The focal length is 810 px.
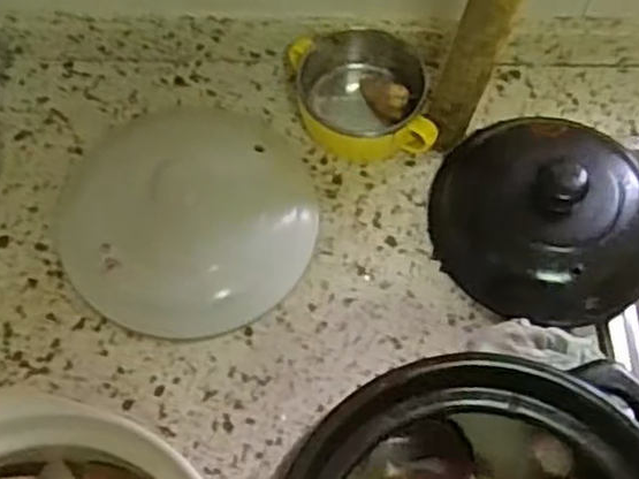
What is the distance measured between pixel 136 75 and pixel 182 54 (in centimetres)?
4.2

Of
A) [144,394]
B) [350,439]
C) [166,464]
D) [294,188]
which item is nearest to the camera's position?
[350,439]

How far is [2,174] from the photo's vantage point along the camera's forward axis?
61.3cm

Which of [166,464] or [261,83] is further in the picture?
[261,83]

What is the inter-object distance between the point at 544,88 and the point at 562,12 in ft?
0.205

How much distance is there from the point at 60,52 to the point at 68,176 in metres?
0.107

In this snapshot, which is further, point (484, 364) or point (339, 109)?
point (339, 109)

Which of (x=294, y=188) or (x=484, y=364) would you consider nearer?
(x=484, y=364)

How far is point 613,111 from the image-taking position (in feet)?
2.156

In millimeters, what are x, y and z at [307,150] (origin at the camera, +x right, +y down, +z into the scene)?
(-9, -69, 633)

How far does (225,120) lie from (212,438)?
24.6cm

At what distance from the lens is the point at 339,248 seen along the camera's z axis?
598 millimetres

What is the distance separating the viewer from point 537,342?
523 millimetres

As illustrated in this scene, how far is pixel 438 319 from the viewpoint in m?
0.576

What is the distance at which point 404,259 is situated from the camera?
1.955 feet

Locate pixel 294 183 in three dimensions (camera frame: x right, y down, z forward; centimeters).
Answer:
(-1.9, -4.2, 61.0)

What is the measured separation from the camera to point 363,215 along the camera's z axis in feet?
1.997

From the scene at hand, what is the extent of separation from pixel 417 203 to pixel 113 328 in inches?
9.39

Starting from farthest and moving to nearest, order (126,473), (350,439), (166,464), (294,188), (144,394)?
(294,188)
(144,394)
(126,473)
(166,464)
(350,439)

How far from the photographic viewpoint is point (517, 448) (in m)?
0.484

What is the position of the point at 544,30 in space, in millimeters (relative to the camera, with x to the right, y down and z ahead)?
(179, -166, 644)

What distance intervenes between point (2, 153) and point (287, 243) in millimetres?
227

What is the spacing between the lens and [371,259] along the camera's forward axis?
0.596 meters
